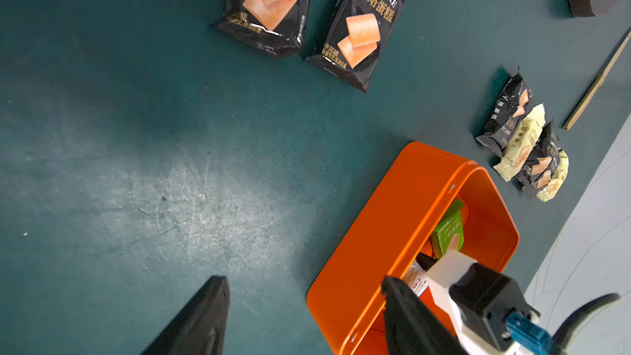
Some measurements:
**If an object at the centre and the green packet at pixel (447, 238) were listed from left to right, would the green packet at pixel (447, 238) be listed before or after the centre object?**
After.

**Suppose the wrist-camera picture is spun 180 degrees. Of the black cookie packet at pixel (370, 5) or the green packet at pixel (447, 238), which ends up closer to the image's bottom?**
The black cookie packet.

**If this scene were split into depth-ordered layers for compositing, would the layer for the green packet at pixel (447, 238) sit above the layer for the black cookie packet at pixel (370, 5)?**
No.

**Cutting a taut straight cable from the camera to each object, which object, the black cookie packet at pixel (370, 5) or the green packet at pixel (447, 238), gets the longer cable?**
The green packet.

